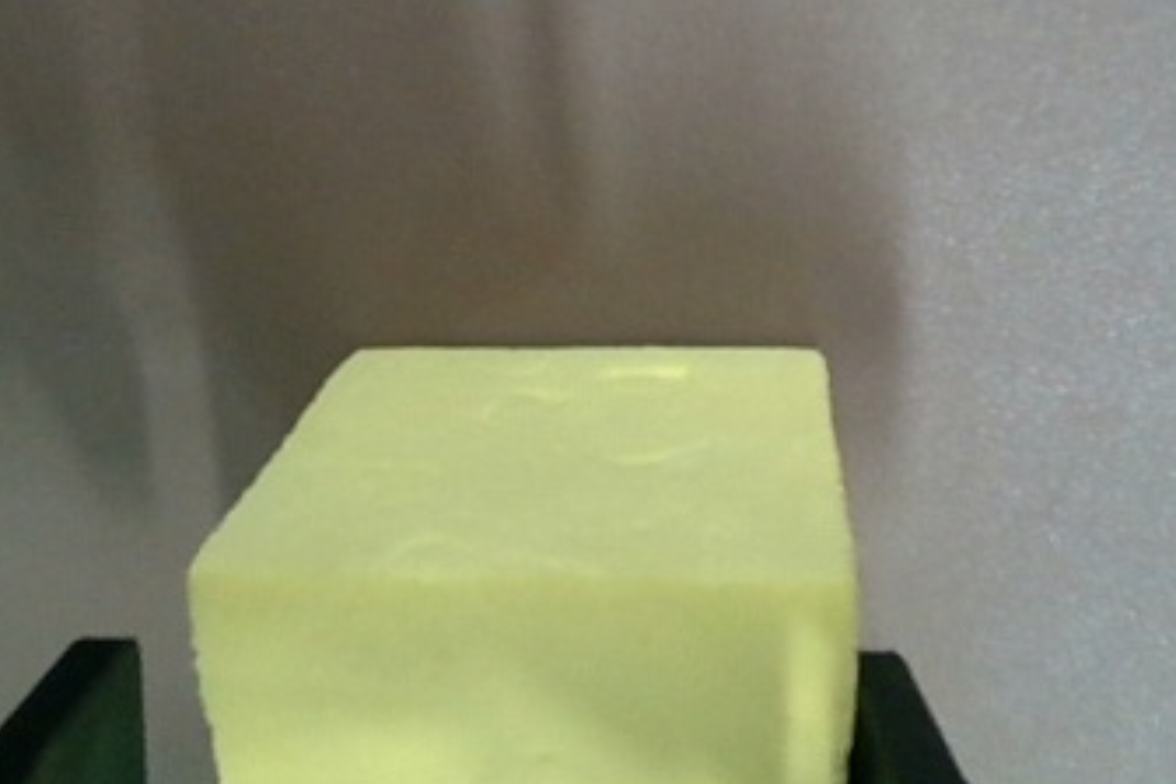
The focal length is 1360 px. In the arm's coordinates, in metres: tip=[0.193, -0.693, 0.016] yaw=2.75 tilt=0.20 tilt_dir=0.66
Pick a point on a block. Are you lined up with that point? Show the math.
Block: at (530, 600)
Going straight down, the gripper lands at: (489, 734)
Gap right in the picture ≈ 0.010 m
Gap up in the picture ≈ 0.038 m
Picture right, in the arm's axes = (cos(yaw), sin(yaw)) = (cos(2.75), sin(2.75)) = (-0.924, 0.382)
Picture up, in the arm's axes = (-sin(yaw), cos(yaw)) = (-0.382, -0.924)
Move = gap right * picture right + gap up * picture up = 0.010 * (-0.924, 0.382) + 0.038 * (-0.382, -0.924) = (-0.024, -0.031) m
Target = tip + move = (0.193, -0.693) + (-0.024, -0.031) = (0.169, -0.724) m
Distance to move = sqrt((-0.024)^2 + (-0.031)^2) = 0.039 m
Lined up (within 0.02 m)? 0.039 >= 0.02, so no
